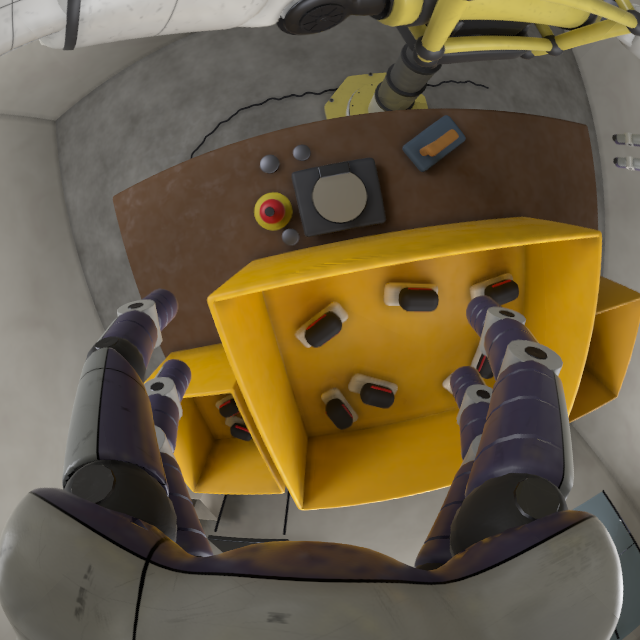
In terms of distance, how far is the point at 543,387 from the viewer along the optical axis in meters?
0.08

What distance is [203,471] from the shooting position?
0.89m

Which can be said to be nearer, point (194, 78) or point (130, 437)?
point (130, 437)

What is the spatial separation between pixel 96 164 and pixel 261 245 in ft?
5.49

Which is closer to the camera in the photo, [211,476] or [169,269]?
[169,269]

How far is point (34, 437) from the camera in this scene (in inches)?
37.52

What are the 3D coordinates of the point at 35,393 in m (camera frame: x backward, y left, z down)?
(-1.049, 1.665, 0.430)

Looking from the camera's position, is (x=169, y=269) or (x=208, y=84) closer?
(x=169, y=269)

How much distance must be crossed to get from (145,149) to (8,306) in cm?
125.2

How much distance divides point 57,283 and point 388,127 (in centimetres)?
209.1

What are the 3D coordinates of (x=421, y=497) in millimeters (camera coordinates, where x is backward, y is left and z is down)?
(-2031, -870, 1521)

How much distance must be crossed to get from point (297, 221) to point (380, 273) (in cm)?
26.9

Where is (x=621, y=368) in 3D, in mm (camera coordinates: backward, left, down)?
(-624, -1108, 178)

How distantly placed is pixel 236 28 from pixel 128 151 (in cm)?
101.5

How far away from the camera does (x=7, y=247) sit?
3.024 feet

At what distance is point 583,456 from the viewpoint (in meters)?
1.68

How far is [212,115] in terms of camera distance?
4.113 feet

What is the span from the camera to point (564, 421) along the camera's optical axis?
0.06 m

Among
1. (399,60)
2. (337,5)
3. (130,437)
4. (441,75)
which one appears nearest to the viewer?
(130,437)

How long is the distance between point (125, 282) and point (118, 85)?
140.3cm

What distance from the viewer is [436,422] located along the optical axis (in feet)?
3.05

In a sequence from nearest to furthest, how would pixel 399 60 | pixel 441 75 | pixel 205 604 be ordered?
pixel 205 604 < pixel 399 60 < pixel 441 75

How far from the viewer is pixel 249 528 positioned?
204.2cm
